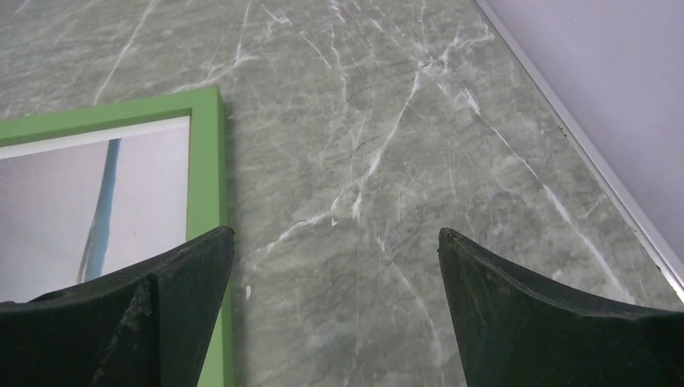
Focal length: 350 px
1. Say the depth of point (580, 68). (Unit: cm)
32.1
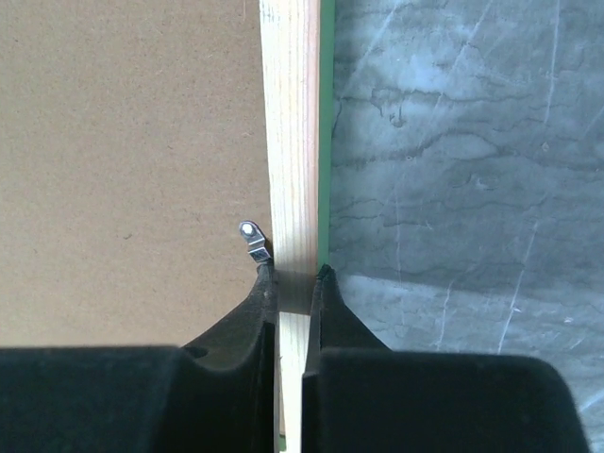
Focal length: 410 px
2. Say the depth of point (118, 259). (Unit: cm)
18.6
